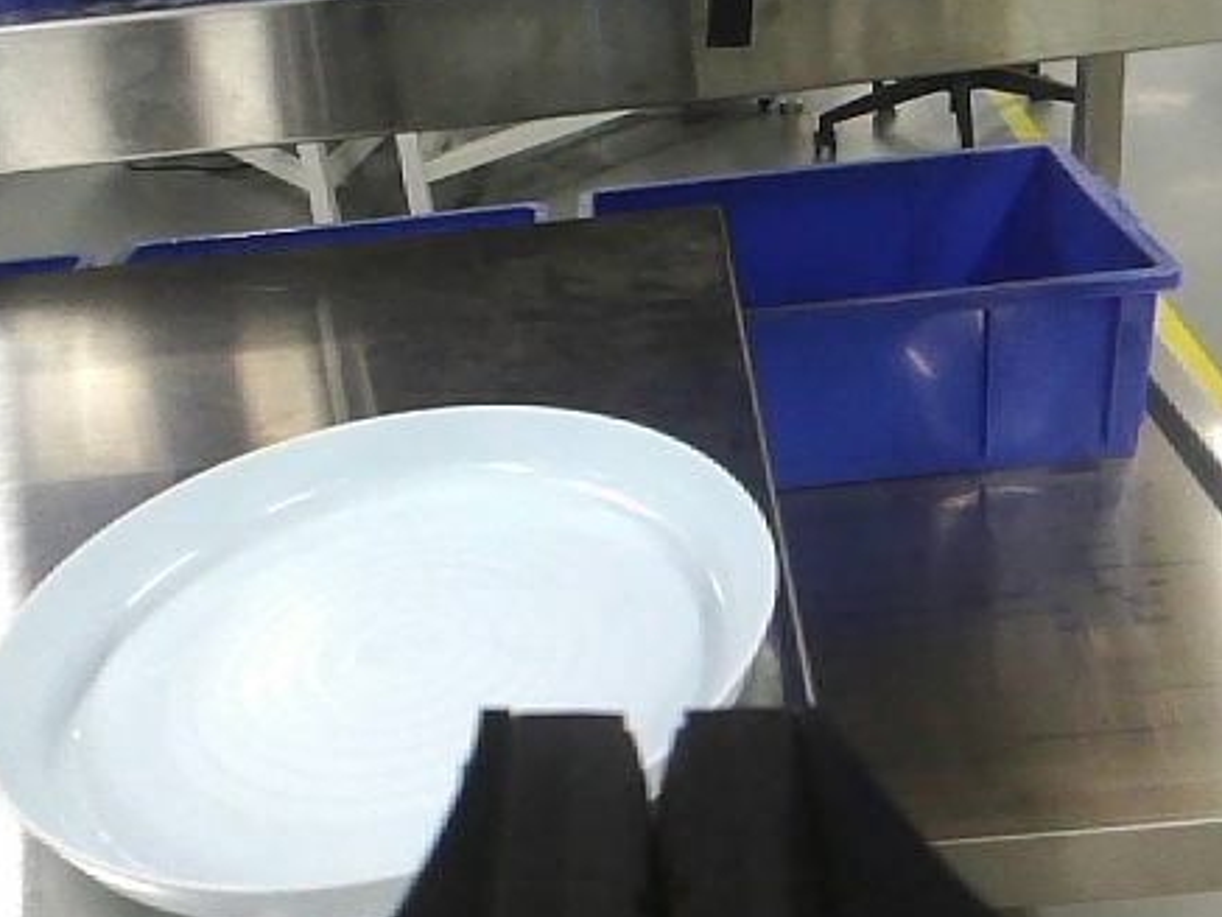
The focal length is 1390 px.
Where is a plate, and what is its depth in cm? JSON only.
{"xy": [233, 703], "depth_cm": 32.7}
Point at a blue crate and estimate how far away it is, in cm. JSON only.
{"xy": [946, 308], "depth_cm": 112.1}
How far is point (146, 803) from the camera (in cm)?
30.0
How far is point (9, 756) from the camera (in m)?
0.300
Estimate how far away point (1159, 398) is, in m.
1.273
